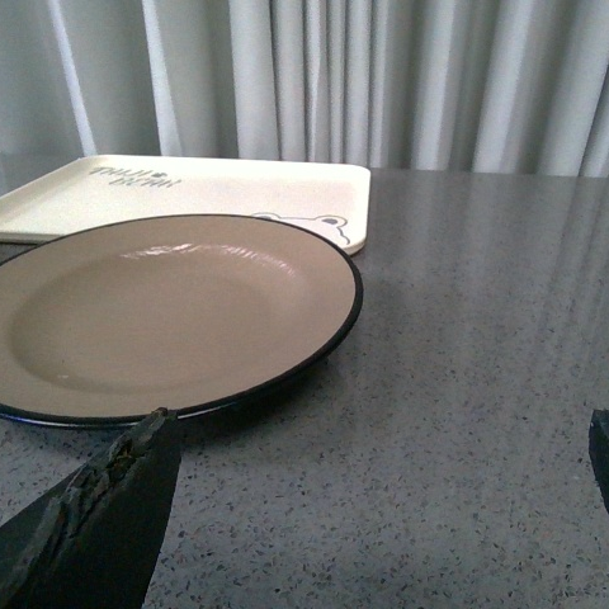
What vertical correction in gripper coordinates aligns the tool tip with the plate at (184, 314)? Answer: Down 9.3 centimeters.
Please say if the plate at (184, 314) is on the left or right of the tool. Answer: Left.
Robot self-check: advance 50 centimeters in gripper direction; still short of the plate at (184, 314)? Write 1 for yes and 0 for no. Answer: 0
